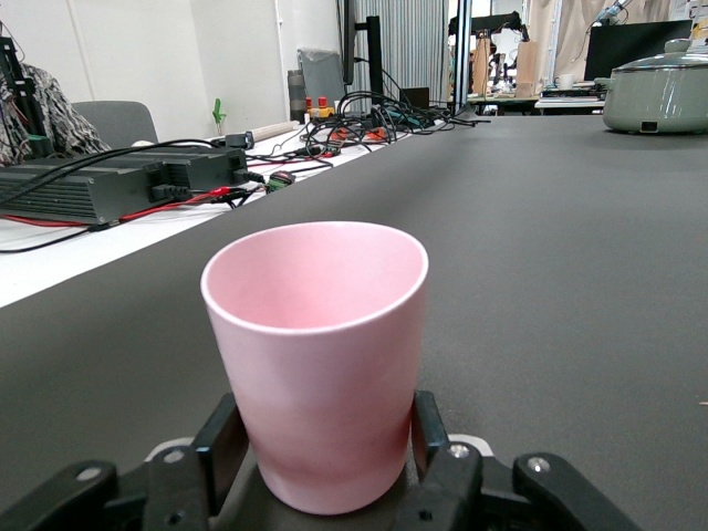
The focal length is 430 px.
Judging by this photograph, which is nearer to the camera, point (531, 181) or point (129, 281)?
point (129, 281)

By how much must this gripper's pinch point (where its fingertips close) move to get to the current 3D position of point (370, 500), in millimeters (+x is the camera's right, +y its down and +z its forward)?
(15, 15, -21)

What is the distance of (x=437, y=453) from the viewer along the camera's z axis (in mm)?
116

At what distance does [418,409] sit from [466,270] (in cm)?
19.6

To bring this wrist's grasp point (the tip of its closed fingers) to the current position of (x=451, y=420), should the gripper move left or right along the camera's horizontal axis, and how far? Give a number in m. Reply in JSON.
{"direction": "right", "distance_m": 0.050}

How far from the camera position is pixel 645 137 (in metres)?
0.938

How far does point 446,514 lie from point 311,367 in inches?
1.74

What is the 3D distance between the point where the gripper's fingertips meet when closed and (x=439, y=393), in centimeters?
5.9

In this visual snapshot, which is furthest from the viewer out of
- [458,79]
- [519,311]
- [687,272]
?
[458,79]

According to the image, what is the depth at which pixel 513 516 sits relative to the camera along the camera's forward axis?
0.334ft

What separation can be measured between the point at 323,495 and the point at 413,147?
874mm

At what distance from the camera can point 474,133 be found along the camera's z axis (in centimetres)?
111.9

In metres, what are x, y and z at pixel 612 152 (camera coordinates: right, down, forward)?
(0.465, -0.216, 0.776)

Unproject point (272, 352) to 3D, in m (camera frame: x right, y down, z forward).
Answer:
(-0.021, 0.020, 0.106)

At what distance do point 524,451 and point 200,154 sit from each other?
0.589 meters

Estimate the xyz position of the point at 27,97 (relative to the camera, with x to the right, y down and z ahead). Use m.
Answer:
(-0.687, -0.358, 0.884)

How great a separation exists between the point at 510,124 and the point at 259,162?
83.3cm

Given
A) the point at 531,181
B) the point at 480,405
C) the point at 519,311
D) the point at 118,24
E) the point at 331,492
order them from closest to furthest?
the point at 331,492 → the point at 480,405 → the point at 519,311 → the point at 531,181 → the point at 118,24

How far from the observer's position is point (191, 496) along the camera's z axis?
9.1cm

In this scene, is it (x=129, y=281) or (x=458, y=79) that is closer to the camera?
(x=129, y=281)

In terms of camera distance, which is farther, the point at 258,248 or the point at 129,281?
the point at 129,281

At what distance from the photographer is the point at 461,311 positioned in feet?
0.879

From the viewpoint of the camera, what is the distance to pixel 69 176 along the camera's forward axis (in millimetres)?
490

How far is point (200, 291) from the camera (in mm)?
311

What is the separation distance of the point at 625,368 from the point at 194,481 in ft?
0.659

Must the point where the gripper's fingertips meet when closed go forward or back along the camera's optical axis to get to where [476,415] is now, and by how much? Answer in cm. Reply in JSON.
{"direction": "forward", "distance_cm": 1.9}

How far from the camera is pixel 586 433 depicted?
0.172 m
